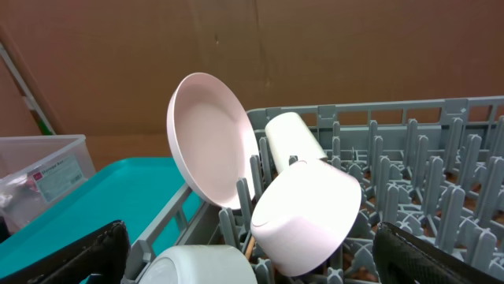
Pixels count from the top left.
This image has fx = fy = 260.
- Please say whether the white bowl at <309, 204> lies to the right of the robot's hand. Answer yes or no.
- Yes
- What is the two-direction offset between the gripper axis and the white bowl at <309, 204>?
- 4.8 cm to the right; 6.2 cm down
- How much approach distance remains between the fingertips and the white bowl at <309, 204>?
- Approximately 9.6 cm
